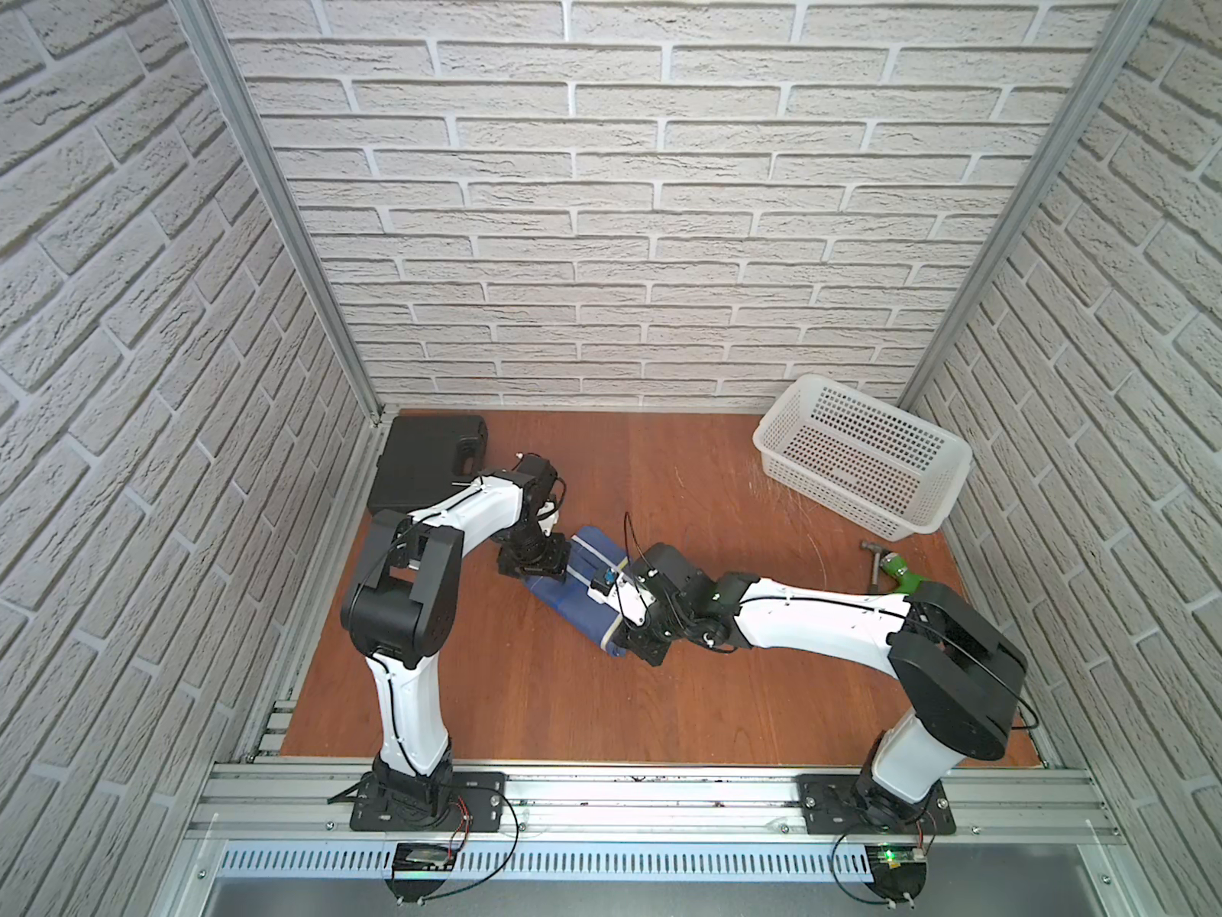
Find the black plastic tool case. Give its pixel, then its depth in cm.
(422, 455), 107.1 cm
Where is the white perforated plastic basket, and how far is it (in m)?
(887, 471), 1.120 m
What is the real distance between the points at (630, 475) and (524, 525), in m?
0.364
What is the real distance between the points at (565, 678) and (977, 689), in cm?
57.3
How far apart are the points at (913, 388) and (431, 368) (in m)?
1.039
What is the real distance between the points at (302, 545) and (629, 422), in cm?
68.0
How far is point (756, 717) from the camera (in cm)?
83.3
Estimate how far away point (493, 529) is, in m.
0.673
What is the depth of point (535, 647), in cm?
89.7
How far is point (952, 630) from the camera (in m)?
0.506
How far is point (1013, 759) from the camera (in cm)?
80.0
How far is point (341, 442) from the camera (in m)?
1.143
